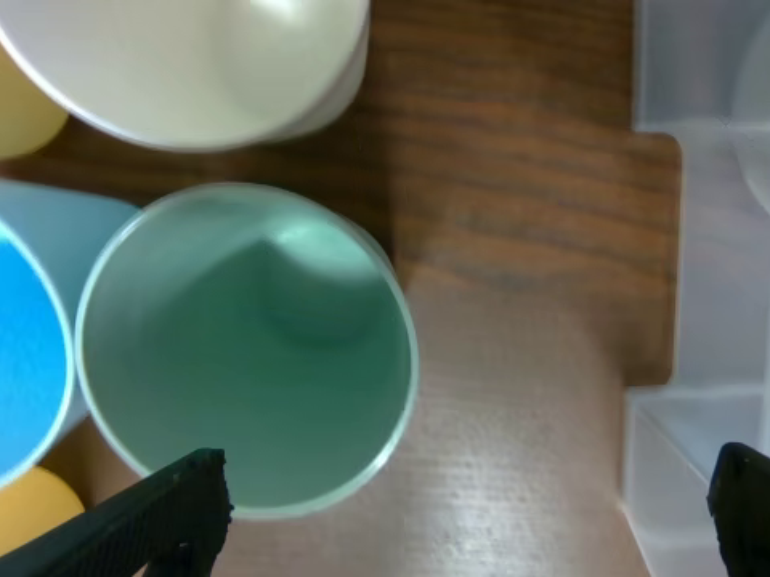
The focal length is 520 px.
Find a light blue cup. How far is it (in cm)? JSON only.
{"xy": [26, 233], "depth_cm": 10.9}
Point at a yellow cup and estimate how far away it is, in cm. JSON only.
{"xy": [4, 119], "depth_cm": 15.0}
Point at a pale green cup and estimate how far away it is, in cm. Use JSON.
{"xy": [247, 343], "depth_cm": 17.6}
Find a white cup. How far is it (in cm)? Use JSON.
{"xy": [247, 71], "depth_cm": 17.8}
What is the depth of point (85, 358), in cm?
10.9
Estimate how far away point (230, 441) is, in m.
0.138
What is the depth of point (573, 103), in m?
0.193
